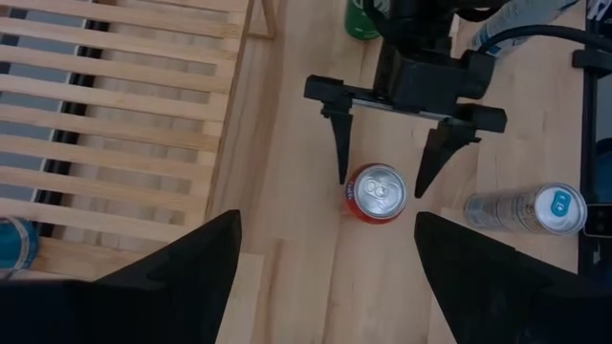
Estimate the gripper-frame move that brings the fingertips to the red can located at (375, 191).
right: 56mm; down: 66mm; forward: 190mm
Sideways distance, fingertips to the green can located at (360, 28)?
right: 61mm
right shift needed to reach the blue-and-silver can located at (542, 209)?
yes
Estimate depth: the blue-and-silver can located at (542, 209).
roughly 300mm
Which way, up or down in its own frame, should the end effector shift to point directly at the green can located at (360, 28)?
up
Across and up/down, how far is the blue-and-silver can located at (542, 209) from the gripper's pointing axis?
right: 219mm; down: 79mm
